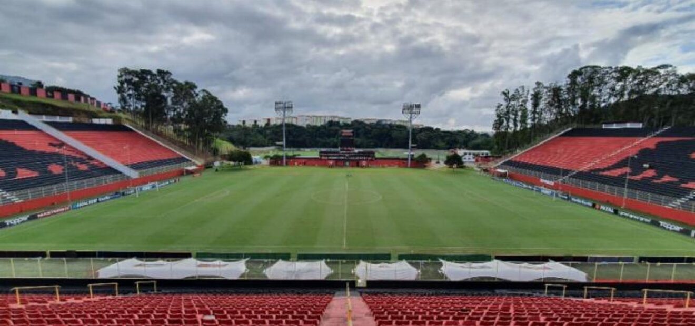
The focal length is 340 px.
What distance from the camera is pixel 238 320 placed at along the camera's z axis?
855 centimetres

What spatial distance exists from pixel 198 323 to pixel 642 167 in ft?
162

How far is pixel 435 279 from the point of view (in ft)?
54.2

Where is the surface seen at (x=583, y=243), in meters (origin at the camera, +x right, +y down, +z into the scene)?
(16.25, 5.56, 23.34)

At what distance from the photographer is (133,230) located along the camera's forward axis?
25125mm

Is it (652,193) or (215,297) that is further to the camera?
(652,193)

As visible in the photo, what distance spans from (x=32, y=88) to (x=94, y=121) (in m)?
23.2

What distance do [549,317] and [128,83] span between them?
81.8m

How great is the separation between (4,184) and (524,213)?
4814cm

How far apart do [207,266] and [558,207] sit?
33.4 metres

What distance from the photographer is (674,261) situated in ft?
58.5

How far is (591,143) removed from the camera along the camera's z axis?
179 ft

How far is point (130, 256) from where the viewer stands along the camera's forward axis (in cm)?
1855

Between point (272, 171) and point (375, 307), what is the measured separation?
54902 mm

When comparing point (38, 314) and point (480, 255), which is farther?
point (480, 255)

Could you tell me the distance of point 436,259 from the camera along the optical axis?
19.0 m

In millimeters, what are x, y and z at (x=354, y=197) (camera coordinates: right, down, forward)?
(795, 3916, 37938)

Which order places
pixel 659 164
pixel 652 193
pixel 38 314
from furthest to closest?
pixel 659 164
pixel 652 193
pixel 38 314

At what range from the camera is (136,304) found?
1119 centimetres

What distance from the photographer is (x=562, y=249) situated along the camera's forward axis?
22109 mm

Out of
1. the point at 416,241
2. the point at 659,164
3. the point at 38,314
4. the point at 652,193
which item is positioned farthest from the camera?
the point at 659,164

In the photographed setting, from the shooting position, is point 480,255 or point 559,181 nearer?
point 480,255

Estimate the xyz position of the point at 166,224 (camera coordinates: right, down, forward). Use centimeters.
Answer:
(-1430, 485, 2683)
